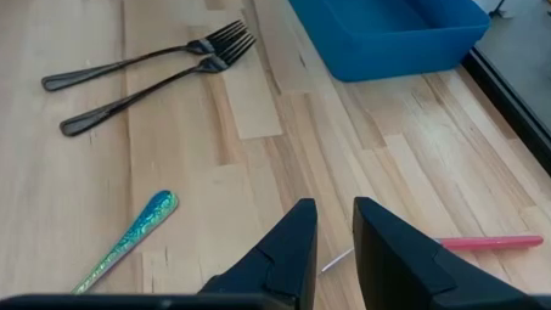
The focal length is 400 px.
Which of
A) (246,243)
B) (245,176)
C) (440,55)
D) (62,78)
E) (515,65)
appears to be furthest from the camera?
(515,65)

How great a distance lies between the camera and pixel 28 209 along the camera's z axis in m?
0.30

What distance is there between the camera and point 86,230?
29.3 centimetres

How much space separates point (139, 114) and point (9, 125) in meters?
0.10

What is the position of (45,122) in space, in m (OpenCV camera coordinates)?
(-0.196, -0.028, 0.347)

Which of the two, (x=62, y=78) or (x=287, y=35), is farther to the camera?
(x=287, y=35)

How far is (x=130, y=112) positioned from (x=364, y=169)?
21.8cm

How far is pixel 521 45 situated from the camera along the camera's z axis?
6.622ft

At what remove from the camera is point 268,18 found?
478mm

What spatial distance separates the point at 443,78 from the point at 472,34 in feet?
0.19

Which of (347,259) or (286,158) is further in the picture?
(286,158)

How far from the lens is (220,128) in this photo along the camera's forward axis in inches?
14.36

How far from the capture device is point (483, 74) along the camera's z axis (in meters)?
0.44

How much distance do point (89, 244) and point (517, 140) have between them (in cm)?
41.1

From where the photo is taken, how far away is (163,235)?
296mm

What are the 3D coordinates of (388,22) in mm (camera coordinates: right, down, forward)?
(150, -175, 504)

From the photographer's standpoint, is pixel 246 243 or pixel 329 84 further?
pixel 329 84

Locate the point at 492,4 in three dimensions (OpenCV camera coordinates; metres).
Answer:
(1.241, -0.864, 2.136)

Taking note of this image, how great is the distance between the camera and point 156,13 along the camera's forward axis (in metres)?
0.46

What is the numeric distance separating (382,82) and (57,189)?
0.33 m

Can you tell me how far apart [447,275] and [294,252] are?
0.03 meters

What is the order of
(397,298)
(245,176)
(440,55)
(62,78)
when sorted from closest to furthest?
(397,298) < (245,176) < (62,78) < (440,55)

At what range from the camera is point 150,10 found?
0.46 m
